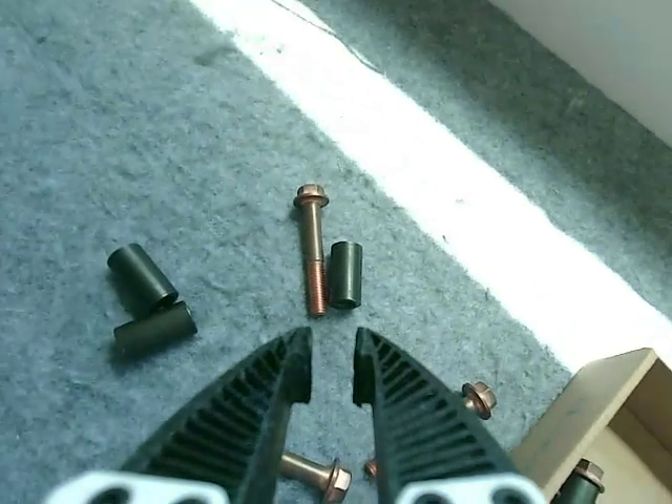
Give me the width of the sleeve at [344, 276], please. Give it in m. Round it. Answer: 0.02 m.
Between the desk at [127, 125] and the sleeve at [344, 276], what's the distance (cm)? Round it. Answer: 16 cm.
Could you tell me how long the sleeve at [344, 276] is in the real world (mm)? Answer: 36 mm.
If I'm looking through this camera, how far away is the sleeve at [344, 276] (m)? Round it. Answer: 0.25 m.
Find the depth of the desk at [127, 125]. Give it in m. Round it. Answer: 0.28 m.
